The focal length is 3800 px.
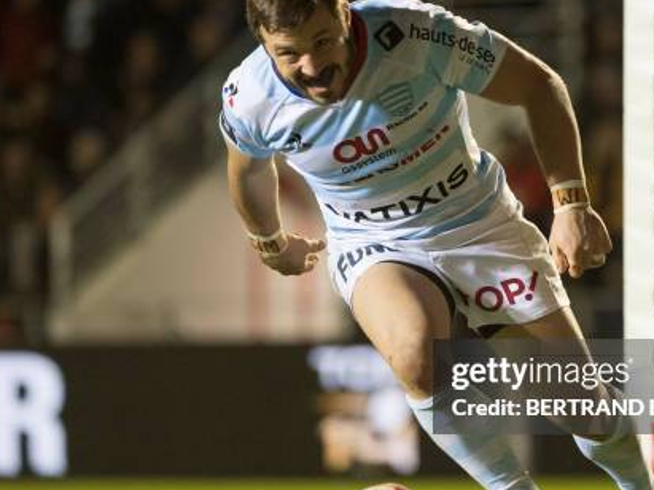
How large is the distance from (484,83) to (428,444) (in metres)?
12.7

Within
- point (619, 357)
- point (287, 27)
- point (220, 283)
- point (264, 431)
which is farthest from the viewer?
point (220, 283)

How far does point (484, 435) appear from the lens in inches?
448

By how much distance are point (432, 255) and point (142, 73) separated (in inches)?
754

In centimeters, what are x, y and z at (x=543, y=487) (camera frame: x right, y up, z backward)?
(126, -142, -2217)

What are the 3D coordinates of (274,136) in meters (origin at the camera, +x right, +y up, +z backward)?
(-0.15, 0.32, -11.03)

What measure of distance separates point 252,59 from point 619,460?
1.59m

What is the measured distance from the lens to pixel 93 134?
29.8 m

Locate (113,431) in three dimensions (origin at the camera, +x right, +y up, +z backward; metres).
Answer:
(-1.36, -1.19, -24.20)

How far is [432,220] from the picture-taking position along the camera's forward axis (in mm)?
11257

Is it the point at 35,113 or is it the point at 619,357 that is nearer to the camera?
the point at 619,357

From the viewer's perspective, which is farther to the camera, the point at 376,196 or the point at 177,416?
the point at 177,416

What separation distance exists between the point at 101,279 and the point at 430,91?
1773 centimetres

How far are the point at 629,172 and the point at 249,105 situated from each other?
2.12 meters

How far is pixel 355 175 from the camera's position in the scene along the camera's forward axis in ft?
36.5

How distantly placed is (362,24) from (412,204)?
66 centimetres

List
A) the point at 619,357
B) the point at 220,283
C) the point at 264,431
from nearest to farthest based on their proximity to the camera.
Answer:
the point at 619,357 → the point at 264,431 → the point at 220,283

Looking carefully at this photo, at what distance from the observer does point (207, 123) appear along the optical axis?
28.7 metres

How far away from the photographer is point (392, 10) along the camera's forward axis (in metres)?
10.9

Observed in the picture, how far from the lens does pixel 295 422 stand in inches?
937

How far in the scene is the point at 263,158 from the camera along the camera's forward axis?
1134cm

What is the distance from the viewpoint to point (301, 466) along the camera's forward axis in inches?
933
